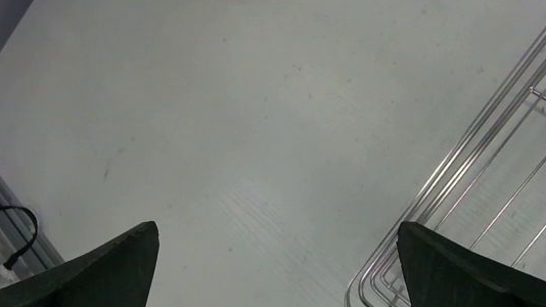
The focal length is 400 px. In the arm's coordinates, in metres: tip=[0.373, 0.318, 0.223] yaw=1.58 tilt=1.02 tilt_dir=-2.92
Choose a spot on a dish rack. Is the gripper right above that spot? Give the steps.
Dish rack: at (515, 191)
Where the gripper would land: (362, 228)
Gap right in the picture ≈ 0.126 m
Gap up in the picture ≈ 0.028 m
Picture right, in the arm's axes = (cos(yaw), sin(yaw)) = (cos(1.58), sin(1.58)) = (-0.009, 1.000)
Picture up, in the arm's axes = (-sin(yaw), cos(yaw)) = (-1.000, -0.009)
Move = gap right * picture right + gap up * picture up = 0.126 * (-0.009, 1.000) + 0.028 * (-1.000, -0.009) = (-0.029, 0.126) m
New position = tip + move = (0.373, 0.318) + (-0.029, 0.126) = (0.344, 0.444) m
Distance to move = sqrt((-0.029)^2 + 0.126^2) = 0.129 m
Lined up (within 0.02 m)? 0.129 >= 0.02, so no
